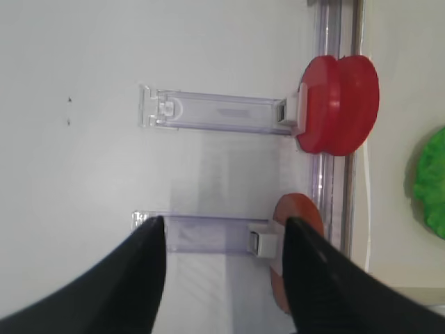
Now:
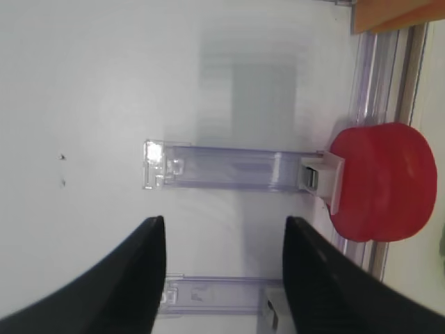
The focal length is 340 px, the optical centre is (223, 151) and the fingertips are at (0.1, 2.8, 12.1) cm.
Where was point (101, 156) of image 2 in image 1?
[102, 98]
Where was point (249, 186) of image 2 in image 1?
[232, 128]
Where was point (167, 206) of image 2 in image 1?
[160, 145]
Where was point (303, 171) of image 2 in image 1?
[276, 112]
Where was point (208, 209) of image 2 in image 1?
[196, 149]
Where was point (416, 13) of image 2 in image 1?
out of view
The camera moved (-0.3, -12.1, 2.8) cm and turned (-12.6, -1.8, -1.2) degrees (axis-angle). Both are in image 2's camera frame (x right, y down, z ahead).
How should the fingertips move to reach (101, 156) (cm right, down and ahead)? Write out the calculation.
In image 1: (102, 98)
Lens distortion: small
With the camera's turn undone = (102, 98) rotated by (12.6, 1.8, 1.2) degrees = (109, 16)
Parallax in y = 16 − 156 = -140 px
Pixels from centre = 16 − 151 = -135 px
Depth = (focal length × move down − pixels from centre × move ahead) / parallax = (340 × (-12.1) − (-135) × 2.8) / (-140) = (-4114 − (-378)) / (-140) = -3736 / (-140) = 26.7 cm
Right of the camera = (x − centre x) × depth / focal length = (101 − 223) × 26.7 / 340 = -9.6 cm
Down from the camera = (y − centre y) × depth / focal length = (156 − 151) × 26.7 / 340 = 0.4 cm
From the fingertips = (right, down, depth) − fingertips = (-9.6, 0.4, 26.7) − (0.1, 2.8, 12.1) = (-9.7, -2.4, 14.6) cm
Between the fingers? no
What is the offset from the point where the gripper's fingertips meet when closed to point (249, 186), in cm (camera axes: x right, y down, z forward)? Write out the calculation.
In image 1: (232, 128)
Lens distortion: small
With the camera's turn undone = (232, 128) rotated by (12.6, 1.8, 1.2) degrees = (245, 51)
Parallax in y = 51 − 186 = -135 px
Pixels from centre = 51 − 151 = -100 px
Depth = (focal length × move down − pixels from centre × move ahead) / parallax = (340 × (-12.1) − (-100) × 2.8) / (-135) = (-4114 − (-280)) / (-135) = -3834 / (-135) = 28.4 cm
Right of the camera = (x − centre x) × depth / focal length = (249 − 223) × 28.4 / 340 = 2.2 cm
Down from the camera = (y − centre y) × depth / focal length = (186 − 151) × 28.4 / 340 = 2.9 cm
From the fingertips = (right, down, depth) − fingertips = (2.2, 2.9, 28.4) − (0.1, 2.8, 12.1) = (2.1, 0.1, 16.3) cm
Between the fingers? no
